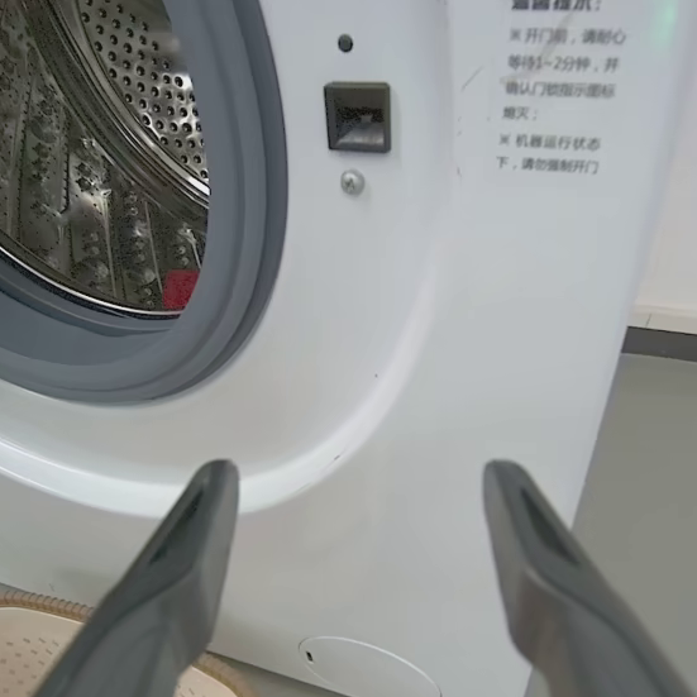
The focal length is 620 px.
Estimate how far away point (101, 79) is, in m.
0.649
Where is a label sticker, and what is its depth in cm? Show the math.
Pixel: (553, 94)
Edge pixels: (498, 78), (618, 95)
Span in pixels = √((618 - 498)² + (95 - 78)²) = 121 px
Real span ≈ 3.3 cm
Distance = focal length · real span / span in pixels = 620 · 3.3 / 121 = 16.9 cm
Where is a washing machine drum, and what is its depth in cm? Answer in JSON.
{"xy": [25, 87], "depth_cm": 59.1}
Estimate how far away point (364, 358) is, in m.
0.283
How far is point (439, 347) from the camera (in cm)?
24.2
